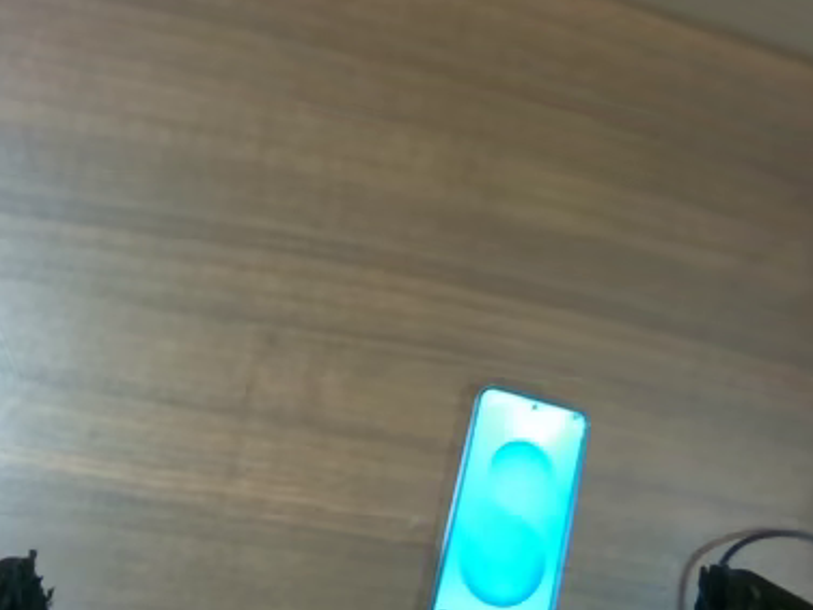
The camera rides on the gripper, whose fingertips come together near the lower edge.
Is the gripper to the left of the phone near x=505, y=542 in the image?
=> Yes
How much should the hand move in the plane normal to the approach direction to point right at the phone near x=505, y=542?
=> Move the gripper 6.9 centimeters to the right and 20.1 centimeters down.
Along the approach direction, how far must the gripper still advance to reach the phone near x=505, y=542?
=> I'd say 24.2 centimeters.
